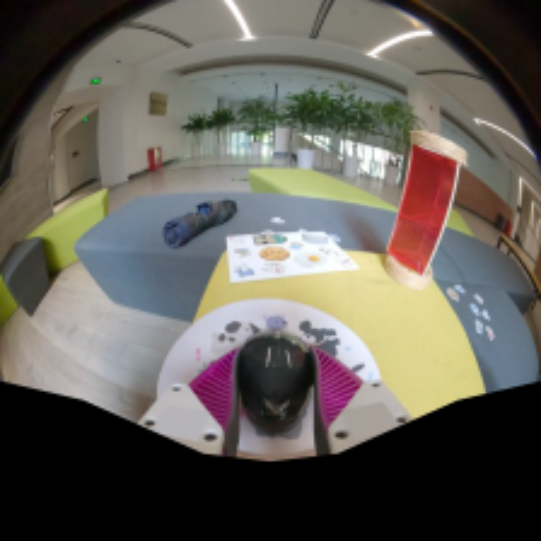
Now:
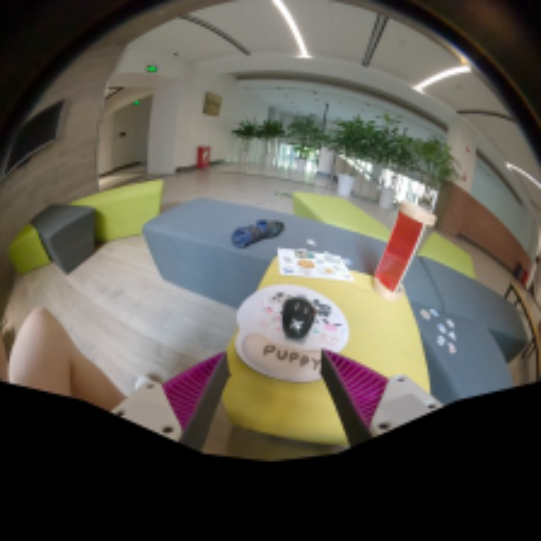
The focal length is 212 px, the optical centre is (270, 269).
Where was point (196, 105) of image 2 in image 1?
[142, 107]
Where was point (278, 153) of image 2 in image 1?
[232, 140]
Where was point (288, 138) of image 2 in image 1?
[240, 124]
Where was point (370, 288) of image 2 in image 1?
[385, 274]
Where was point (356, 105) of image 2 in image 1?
[306, 80]
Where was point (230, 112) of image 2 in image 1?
[177, 108]
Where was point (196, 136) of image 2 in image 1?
[145, 139]
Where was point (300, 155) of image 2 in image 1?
[254, 139]
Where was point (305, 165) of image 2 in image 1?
[261, 148]
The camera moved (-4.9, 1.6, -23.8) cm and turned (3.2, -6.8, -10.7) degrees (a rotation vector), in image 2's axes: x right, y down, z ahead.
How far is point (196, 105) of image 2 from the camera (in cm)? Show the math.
Same point in image 1: (142, 107)
Lens distortion: too large to triangulate
Estimated depth: about 373.0 cm
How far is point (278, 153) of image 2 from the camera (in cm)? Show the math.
Same point in image 1: (232, 140)
Lens distortion: too large to triangulate
Estimated depth: about 565.8 cm
